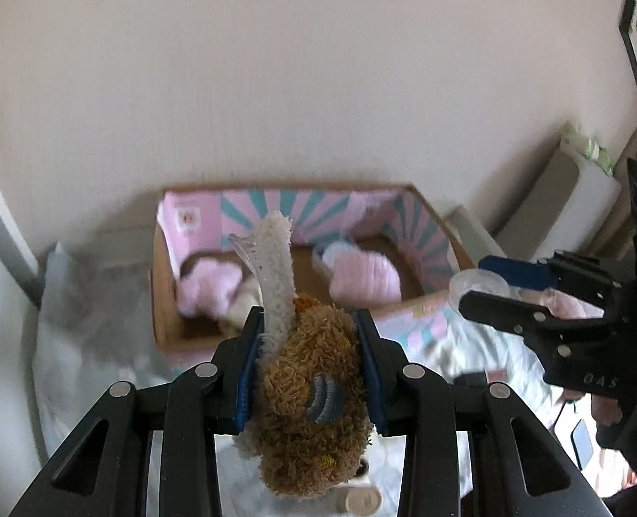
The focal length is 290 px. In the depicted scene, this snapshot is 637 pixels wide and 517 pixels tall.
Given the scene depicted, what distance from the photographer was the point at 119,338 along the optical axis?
0.863ft

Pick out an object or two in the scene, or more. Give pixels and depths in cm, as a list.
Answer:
- brown plush toy (310, 408): 8.8 cm

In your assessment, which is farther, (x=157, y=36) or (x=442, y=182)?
(x=442, y=182)

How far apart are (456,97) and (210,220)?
1.117 ft

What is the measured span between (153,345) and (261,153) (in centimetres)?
23.4

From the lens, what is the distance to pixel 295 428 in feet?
0.287

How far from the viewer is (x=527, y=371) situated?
1.168 ft

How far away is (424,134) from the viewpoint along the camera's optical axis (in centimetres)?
34.4

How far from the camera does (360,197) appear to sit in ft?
1.176

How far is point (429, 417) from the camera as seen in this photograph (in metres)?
0.062

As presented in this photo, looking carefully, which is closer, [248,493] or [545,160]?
[248,493]

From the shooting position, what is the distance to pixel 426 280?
38.5cm

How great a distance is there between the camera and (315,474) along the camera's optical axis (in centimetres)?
8.4

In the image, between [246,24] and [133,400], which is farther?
[246,24]

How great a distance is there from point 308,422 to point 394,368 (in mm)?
34

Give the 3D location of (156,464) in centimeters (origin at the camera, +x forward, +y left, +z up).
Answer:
(20.5, 15.7, -20.5)

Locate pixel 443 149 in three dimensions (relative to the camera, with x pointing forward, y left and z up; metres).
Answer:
(0.375, -0.181, 0.155)

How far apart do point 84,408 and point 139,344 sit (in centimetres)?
10.3
